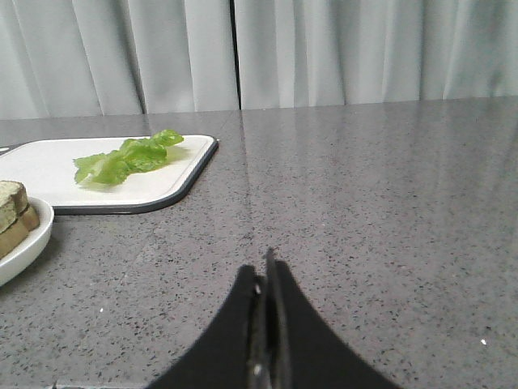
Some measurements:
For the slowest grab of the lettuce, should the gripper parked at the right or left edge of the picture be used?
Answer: right
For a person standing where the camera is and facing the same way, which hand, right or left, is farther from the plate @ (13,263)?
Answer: right
